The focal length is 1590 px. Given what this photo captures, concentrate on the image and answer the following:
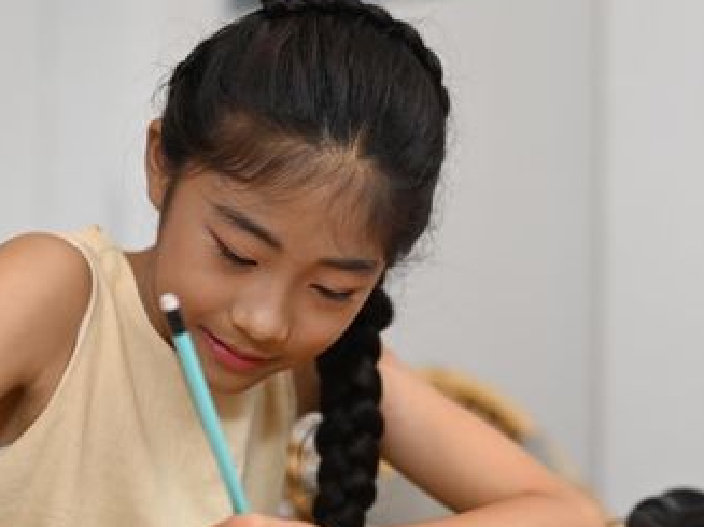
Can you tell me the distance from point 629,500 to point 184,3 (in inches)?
56.1

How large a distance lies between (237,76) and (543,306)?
1722 mm

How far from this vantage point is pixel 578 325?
2.70m

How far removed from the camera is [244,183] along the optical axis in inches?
40.4

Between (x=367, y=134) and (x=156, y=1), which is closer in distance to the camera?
(x=367, y=134)

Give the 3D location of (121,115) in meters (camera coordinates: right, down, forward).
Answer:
(-0.48, -0.31, 3.36)

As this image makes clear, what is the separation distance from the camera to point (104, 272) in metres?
1.18

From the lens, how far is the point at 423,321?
2.87 metres

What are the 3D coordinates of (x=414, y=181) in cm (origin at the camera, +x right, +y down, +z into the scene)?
(4, -6, 109)

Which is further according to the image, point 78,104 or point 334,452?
point 78,104

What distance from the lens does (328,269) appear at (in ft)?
3.34

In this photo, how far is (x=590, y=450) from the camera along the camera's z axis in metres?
2.68

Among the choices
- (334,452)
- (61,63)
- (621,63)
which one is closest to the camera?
(334,452)

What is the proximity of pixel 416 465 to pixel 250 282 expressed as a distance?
33 cm

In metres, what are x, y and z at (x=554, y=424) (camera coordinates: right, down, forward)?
(0.35, 0.28, 2.72)

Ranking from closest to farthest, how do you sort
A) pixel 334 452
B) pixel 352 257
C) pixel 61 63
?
pixel 352 257
pixel 334 452
pixel 61 63

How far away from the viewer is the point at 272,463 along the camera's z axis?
4.30 feet

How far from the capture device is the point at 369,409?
1.22m

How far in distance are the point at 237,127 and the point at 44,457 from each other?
28 centimetres

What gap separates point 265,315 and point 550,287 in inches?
69.7

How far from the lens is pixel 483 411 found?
86.7 inches

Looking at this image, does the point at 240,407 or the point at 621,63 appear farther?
the point at 621,63

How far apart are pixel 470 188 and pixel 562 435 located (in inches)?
18.2
